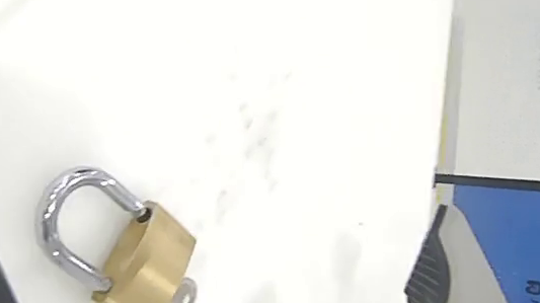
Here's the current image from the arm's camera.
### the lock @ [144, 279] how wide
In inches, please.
1.7 inches

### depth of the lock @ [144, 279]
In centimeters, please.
18.3 centimeters

